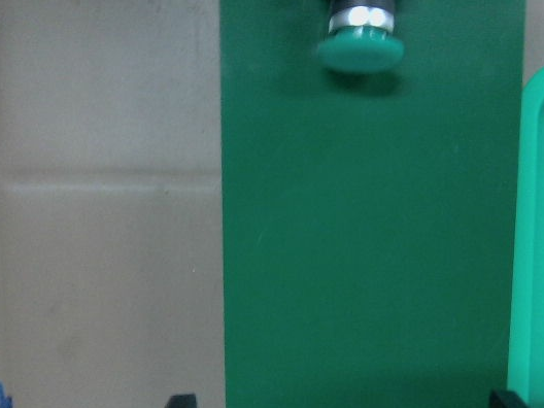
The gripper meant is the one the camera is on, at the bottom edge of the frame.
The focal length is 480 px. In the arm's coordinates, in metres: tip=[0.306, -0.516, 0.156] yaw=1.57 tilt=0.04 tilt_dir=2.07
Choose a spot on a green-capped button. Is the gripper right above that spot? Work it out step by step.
Green-capped button: at (359, 49)
Where the gripper would land: (322, 332)
Error right in the picture ≈ 0.018 m
Error up in the picture ≈ 0.136 m
Picture right, in the arm's axes = (cos(yaw), sin(yaw)) = (cos(1.57), sin(1.57)) = (0.001, 1.000)
Picture up, in the arm's axes = (-sin(yaw), cos(yaw)) = (-1.000, 0.001)
Move = error right · picture right + error up · picture up = 0.018 · (0.001, 1.000) + 0.136 · (-1.000, 0.001) = (-0.136, 0.018) m
New position = tip + move = (0.306, -0.516) + (-0.136, 0.018) = (0.170, -0.498) m
Distance to move = √((-0.136)² + 0.018²) = 0.137 m
Lined up (within 0.02 m)? 0.137 ≥ 0.02, so no
